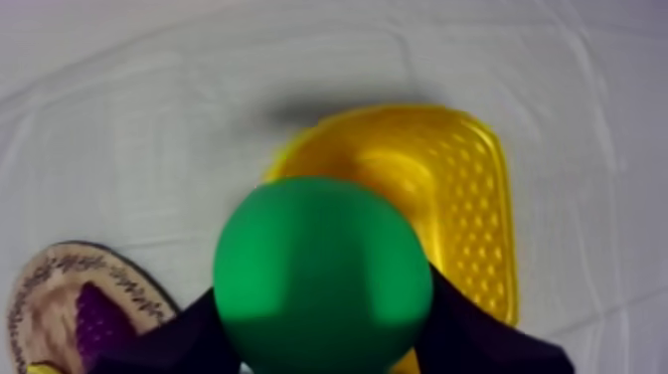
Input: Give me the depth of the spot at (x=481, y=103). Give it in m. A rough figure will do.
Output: 0.38 m
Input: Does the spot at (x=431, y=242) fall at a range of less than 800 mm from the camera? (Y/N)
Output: Y
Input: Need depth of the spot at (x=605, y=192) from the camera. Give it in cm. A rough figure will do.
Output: 38 cm
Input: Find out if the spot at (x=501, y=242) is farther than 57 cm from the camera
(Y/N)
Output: N
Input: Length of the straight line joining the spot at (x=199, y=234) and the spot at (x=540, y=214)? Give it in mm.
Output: 355 mm
